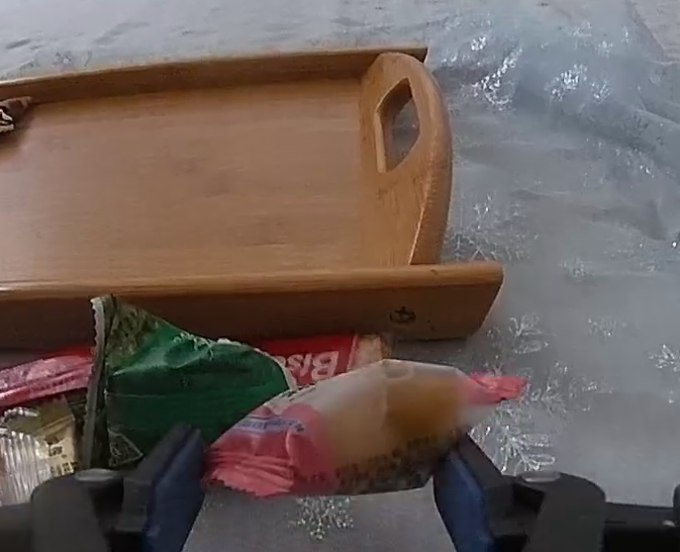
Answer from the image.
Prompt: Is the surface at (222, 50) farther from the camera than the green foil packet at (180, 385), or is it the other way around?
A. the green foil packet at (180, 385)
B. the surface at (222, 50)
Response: B. the surface at (222, 50)

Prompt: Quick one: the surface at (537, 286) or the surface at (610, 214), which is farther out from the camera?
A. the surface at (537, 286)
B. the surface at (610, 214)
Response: B. the surface at (610, 214)

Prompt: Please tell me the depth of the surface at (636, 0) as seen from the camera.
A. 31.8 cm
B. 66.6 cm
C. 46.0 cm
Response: B. 66.6 cm

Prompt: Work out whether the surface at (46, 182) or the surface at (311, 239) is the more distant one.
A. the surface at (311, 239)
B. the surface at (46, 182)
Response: B. the surface at (46, 182)

